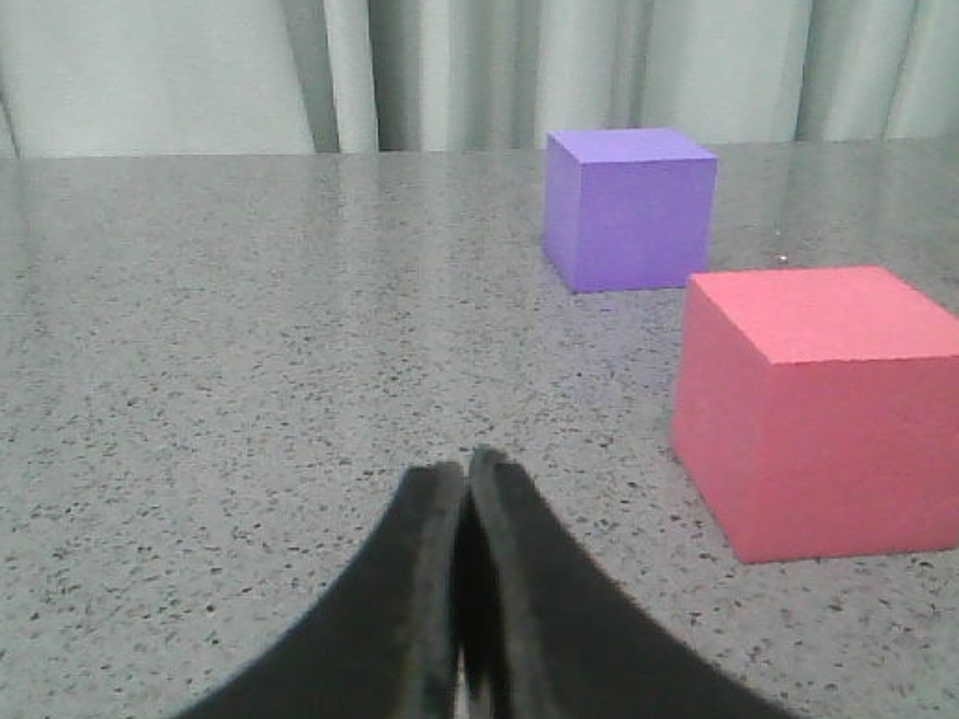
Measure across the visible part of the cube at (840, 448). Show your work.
Real size: about 8.1 cm
Endpoints: (834, 269), (845, 554)
Size in the image = sqrt((845 - 834)^2 + (554 - 269)^2) = 285 px
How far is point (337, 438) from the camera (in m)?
0.295
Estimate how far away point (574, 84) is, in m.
0.647
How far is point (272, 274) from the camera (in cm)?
42.7
